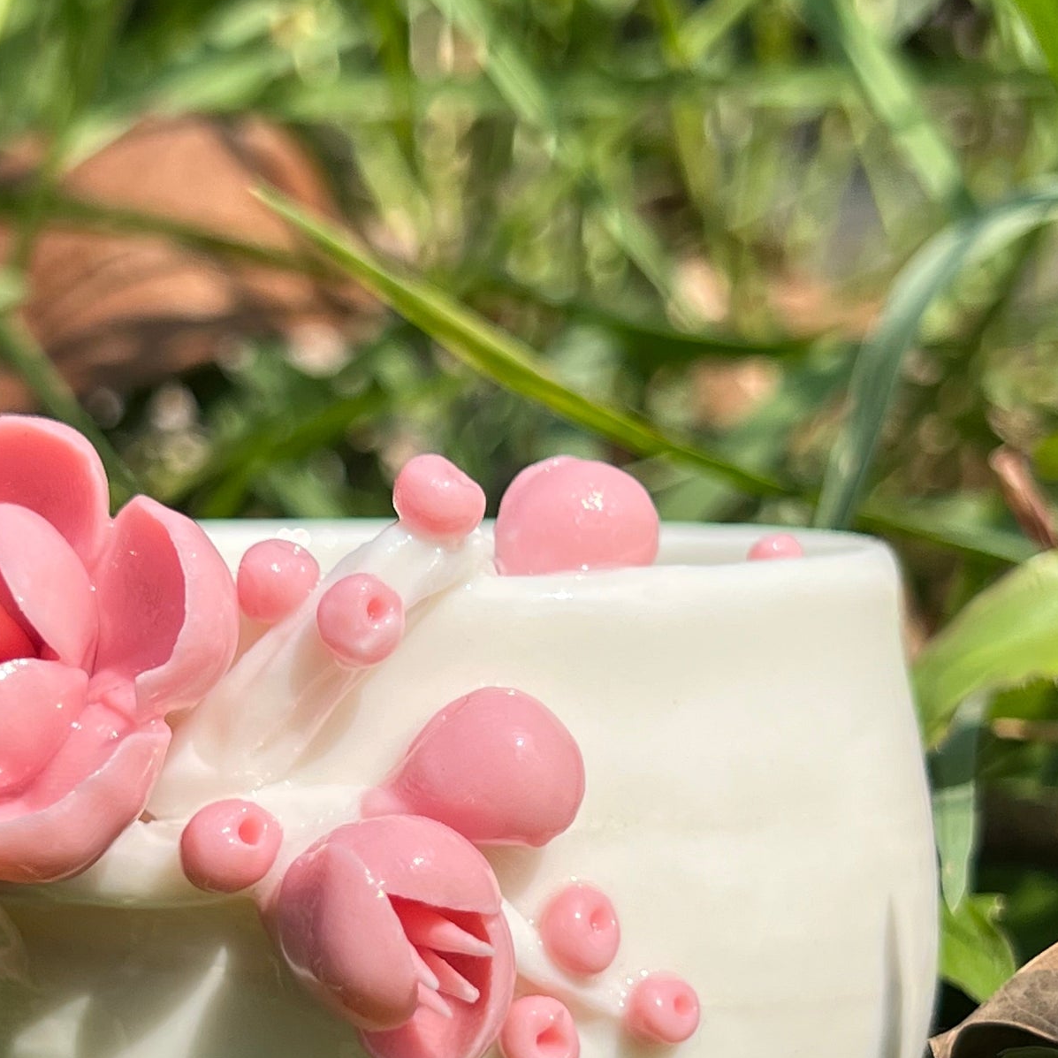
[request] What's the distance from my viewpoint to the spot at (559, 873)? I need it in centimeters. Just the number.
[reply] 19.4
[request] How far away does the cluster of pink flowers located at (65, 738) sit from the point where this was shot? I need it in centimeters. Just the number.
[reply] 18.6
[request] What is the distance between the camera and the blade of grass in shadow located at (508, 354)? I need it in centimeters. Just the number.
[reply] 25.8
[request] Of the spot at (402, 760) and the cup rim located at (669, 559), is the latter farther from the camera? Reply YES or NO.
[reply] YES.
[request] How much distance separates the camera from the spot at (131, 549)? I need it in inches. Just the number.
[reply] 7.5
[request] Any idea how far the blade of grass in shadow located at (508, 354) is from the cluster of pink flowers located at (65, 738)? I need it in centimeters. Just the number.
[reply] 8.4
